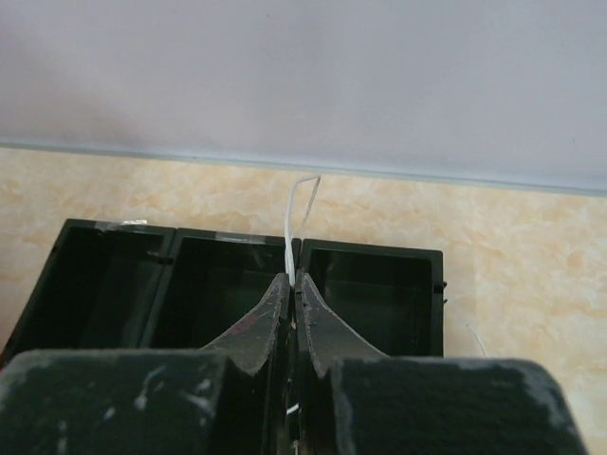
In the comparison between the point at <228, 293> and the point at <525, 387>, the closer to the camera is the point at <525, 387>.
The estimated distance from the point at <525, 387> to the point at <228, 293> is 379 millimetres.
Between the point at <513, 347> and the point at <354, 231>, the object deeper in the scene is the point at <354, 231>.
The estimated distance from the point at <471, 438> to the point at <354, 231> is 391 millimetres.
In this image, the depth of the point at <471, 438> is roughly 30 millimetres.
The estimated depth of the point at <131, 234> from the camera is 357 millimetres.
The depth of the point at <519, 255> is 387 millimetres.
